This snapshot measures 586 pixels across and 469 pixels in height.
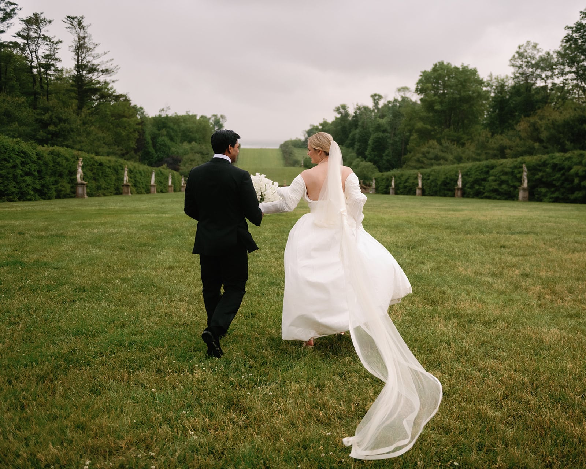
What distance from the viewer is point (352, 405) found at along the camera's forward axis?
3174 millimetres

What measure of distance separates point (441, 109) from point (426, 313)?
64198mm

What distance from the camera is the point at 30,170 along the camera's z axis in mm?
24875

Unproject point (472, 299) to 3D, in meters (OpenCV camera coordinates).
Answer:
(2.67, 0.96, 6.14)

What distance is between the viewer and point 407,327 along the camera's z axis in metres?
4.99

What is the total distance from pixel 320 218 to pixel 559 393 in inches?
100

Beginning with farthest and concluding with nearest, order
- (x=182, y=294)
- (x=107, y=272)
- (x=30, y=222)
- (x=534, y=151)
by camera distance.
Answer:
(x=534, y=151)
(x=30, y=222)
(x=107, y=272)
(x=182, y=294)

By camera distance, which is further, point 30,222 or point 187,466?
point 30,222

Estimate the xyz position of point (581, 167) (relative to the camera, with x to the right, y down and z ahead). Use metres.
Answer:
(18.17, -4.21, 26.00)

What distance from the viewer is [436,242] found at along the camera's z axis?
10859 mm

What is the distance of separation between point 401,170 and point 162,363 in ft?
181

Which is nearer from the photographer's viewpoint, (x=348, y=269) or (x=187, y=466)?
(x=187, y=466)

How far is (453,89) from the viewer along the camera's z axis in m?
61.7

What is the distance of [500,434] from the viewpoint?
9.20ft

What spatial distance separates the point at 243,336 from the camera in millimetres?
4688

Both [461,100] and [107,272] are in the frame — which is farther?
[461,100]

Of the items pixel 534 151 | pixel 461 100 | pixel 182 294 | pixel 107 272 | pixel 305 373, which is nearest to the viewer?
pixel 305 373

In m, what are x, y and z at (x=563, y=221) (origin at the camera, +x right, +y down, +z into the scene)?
(9.71, -0.45, 14.81)

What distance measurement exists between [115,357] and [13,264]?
509 centimetres

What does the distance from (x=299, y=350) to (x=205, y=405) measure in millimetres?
1337

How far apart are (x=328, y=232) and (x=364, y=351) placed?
134 cm

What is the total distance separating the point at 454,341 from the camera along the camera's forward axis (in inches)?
177

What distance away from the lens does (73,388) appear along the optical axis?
3385 millimetres
